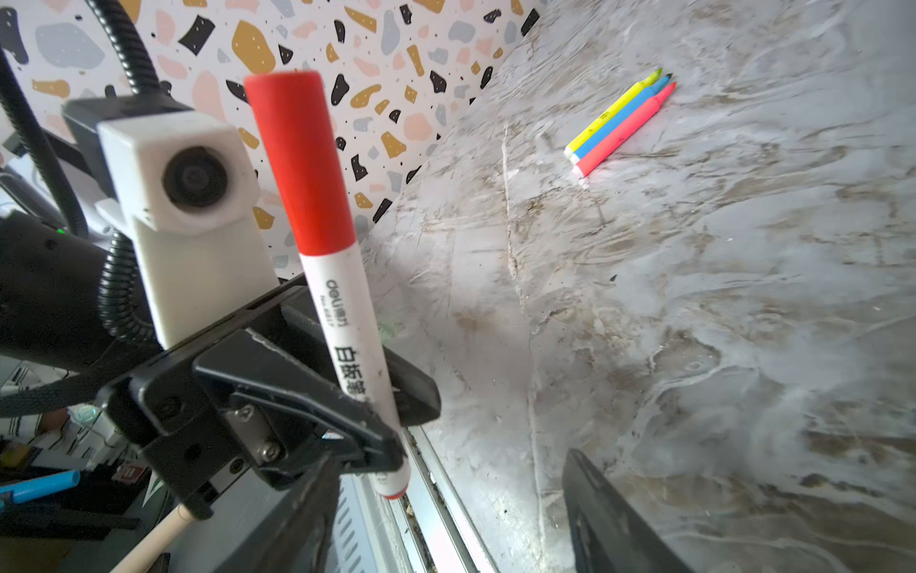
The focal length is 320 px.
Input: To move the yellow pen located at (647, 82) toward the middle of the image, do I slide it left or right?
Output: Left.
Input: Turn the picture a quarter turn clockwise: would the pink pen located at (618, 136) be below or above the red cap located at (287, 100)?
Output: Below.
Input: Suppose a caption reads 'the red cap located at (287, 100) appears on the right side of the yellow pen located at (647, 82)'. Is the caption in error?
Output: Yes.
